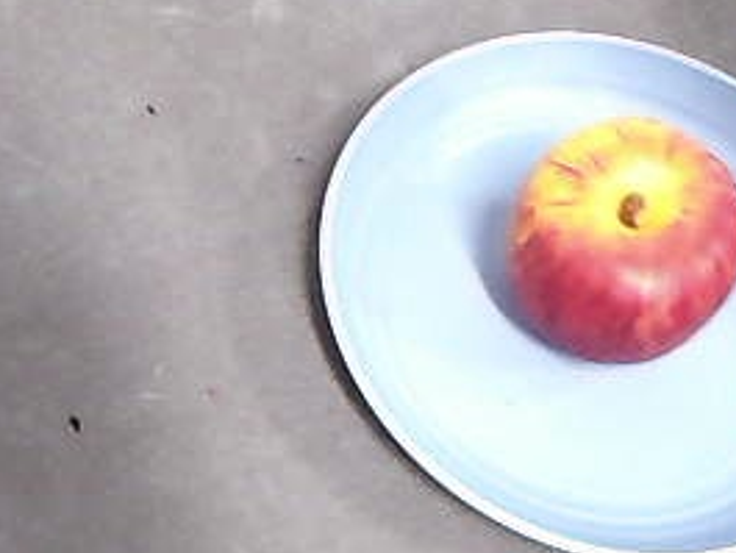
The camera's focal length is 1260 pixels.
Prompt: Which is physically smaller: the blue plate seen at (701, 454), or the apple seen at (626, 251)?
Response: The apple

Prompt: If the blue plate seen at (701, 454) is your reference, is the apple seen at (626, 251) up or down in this image?
Response: Up

Prompt: Horizontally speaking, does the apple seen at (626, 251) need to move left or right to be in the middle of the image?
Response: Left

Prompt: Keeping the camera still, which direction would the blue plate seen at (701, 454) have to move to be centred left-to-right in the image? Answer left or right.
Response: Left

